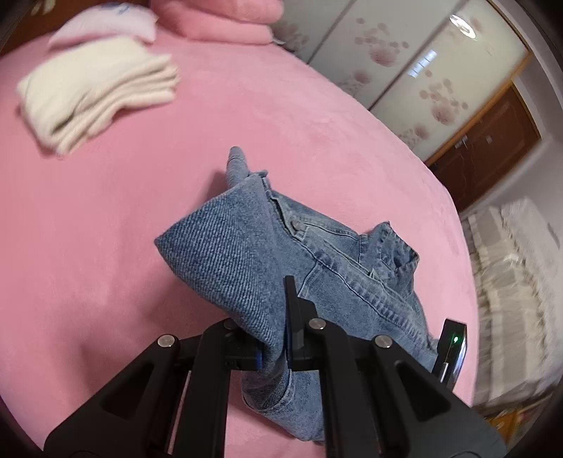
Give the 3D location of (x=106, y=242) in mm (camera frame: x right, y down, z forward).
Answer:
(-192, 17, 194)

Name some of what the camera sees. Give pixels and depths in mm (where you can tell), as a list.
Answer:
- green light (455, 339)
- blue denim jacket (246, 254)
- brown door (493, 151)
- white pillow (105, 25)
- pink bed (105, 229): 200 mm
- folded cream cloth (94, 92)

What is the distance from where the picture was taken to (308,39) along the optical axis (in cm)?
185.0

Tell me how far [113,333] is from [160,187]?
0.625ft

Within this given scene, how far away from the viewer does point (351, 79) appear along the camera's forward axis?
196.1 centimetres

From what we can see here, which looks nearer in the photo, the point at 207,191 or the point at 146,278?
the point at 146,278

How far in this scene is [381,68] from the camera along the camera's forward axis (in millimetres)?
1717

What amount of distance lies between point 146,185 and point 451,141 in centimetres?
280.7

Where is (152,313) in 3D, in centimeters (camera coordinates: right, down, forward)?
(-12.7, 8.9, 18.9)

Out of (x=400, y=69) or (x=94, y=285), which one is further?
(x=400, y=69)

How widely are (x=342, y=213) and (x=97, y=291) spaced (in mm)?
410

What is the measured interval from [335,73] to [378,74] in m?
0.51

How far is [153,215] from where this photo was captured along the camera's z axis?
0.24 m

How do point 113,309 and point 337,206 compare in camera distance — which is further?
point 337,206

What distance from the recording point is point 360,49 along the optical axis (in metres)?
1.69

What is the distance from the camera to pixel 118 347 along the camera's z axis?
0.15 m

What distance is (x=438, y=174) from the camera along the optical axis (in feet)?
8.12

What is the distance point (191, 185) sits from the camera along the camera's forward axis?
28.7 cm
